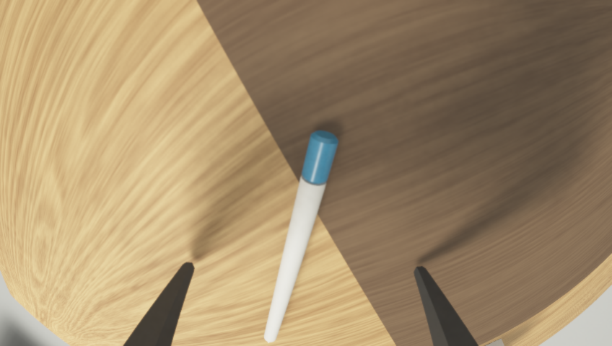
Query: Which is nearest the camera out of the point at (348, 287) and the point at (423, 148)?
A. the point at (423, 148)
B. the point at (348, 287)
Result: A
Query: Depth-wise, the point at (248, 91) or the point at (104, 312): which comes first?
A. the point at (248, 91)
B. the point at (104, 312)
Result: A
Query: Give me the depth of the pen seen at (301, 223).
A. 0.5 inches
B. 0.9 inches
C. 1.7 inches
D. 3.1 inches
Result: D
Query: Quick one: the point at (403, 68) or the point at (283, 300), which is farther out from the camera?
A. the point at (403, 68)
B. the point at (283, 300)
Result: B
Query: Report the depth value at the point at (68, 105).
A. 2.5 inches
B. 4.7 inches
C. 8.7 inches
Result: A
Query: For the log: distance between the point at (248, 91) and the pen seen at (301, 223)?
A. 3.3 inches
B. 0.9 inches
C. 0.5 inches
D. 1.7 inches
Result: D
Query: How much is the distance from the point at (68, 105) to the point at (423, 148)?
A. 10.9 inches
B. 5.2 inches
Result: B
